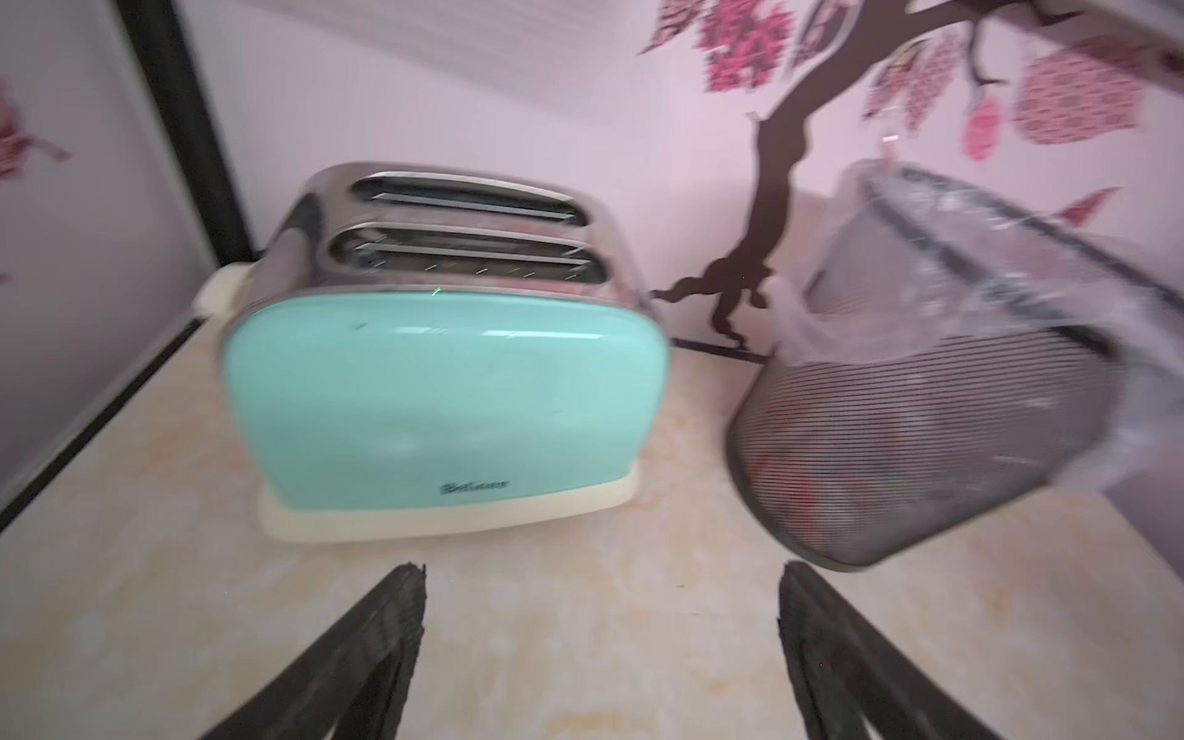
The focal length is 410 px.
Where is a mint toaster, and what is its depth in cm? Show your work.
Location: (441, 396)
Edges: (220, 363), (660, 326)
Size in pixels = sqrt((660 - 220)^2 + (363 - 326)^2) = 442 px
Physical size: about 22.0 cm
Distance = focal length * physical size / size in pixels = 410 * 22.0 / 442 = 20.4 cm
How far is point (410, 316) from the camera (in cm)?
19.7
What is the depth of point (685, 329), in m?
0.597
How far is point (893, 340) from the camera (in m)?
0.230
